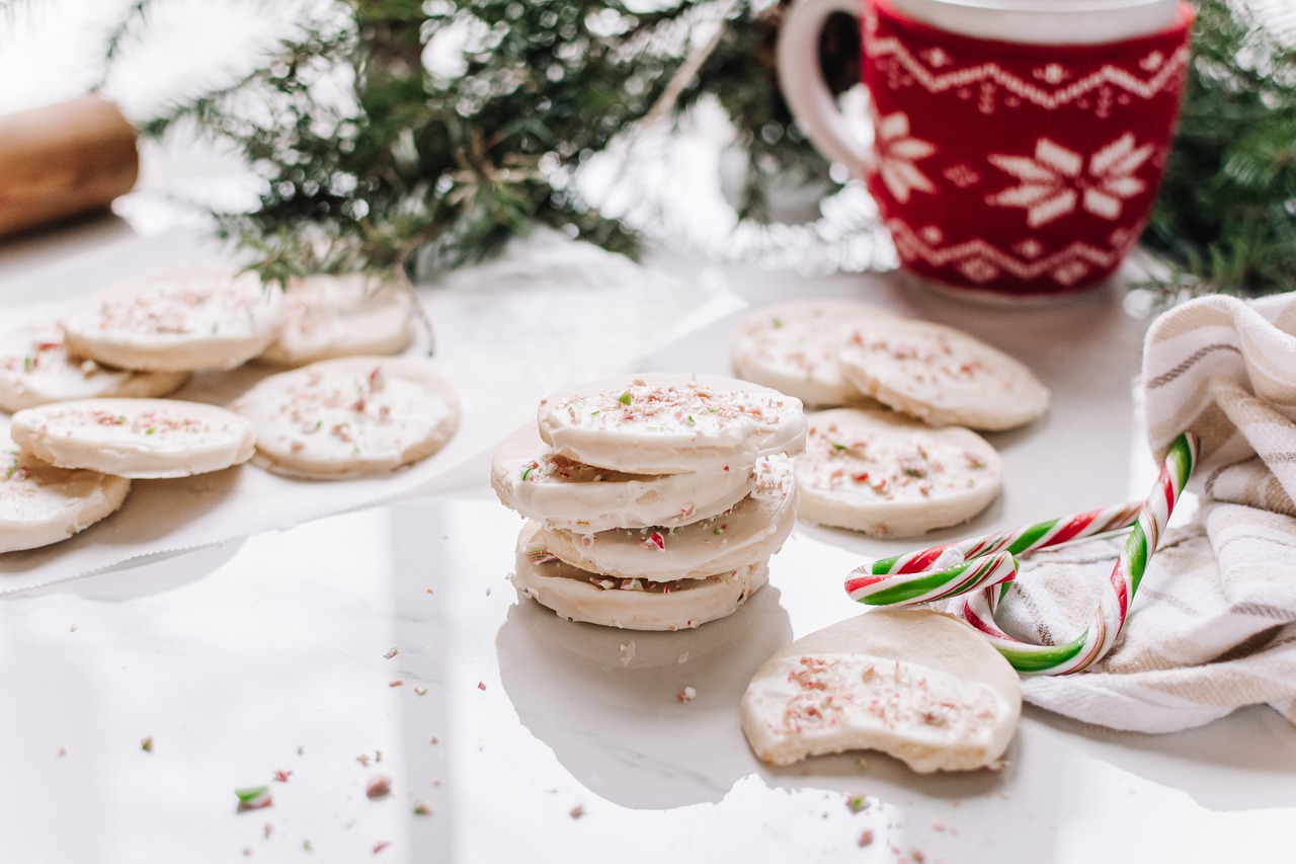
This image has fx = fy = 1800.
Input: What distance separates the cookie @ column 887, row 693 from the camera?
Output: Somewhere near 42.1cm.
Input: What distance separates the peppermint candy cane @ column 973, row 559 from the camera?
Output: Somewhere near 45.7cm.
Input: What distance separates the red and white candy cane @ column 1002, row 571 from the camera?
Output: Somewhere near 44.5cm.
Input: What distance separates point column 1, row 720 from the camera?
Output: Somewhere near 42.6cm.
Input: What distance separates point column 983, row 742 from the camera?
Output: Somewhere near 40.7cm.
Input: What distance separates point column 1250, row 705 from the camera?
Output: Somewhere near 43.1cm.
